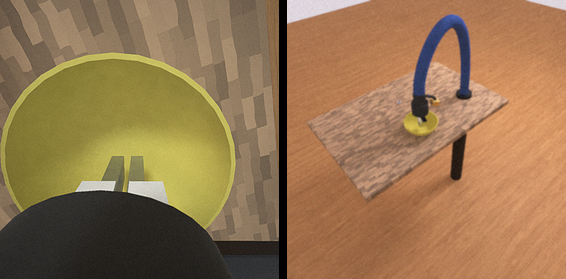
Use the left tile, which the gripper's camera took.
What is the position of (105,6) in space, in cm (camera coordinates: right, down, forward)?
(-2.7, -10.6, 11.4)

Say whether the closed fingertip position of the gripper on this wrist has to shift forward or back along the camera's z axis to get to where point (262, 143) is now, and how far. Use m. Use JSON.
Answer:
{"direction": "forward", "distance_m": 0.021}

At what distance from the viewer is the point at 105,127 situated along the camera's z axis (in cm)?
14.0

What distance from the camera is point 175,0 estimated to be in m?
0.113

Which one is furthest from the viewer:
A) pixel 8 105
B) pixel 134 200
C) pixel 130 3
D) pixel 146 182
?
pixel 8 105

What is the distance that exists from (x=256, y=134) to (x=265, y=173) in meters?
0.052

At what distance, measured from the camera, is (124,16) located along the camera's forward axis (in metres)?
0.116

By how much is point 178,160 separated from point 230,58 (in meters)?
0.103

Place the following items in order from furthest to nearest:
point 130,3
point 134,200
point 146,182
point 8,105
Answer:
point 8,105 > point 130,3 > point 146,182 > point 134,200

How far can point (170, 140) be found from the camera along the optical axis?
0.142m

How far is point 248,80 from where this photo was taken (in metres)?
0.132

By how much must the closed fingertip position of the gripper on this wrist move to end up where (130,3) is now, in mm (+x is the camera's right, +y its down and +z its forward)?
(4, -133, -16)

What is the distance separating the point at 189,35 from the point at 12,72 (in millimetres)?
159

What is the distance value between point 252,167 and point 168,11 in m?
0.175

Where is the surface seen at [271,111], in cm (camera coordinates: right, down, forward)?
(13.0, -2.8, 14.1)

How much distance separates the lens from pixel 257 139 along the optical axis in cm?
14.9

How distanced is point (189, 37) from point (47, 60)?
0.124 meters

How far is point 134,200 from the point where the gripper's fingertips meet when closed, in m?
0.095

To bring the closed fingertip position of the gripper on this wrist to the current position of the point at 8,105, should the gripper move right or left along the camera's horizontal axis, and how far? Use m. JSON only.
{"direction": "left", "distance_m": 0.116}

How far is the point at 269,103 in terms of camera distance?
0.138 metres

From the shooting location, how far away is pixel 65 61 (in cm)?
12.6

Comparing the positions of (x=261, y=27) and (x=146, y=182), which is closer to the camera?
(x=146, y=182)

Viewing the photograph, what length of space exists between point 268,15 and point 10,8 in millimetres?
1187

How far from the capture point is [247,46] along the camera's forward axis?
0.405 ft

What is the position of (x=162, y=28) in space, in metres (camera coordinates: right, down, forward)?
(0.019, -0.093, 0.119)

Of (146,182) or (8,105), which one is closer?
(146,182)

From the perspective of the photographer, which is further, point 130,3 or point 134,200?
point 130,3
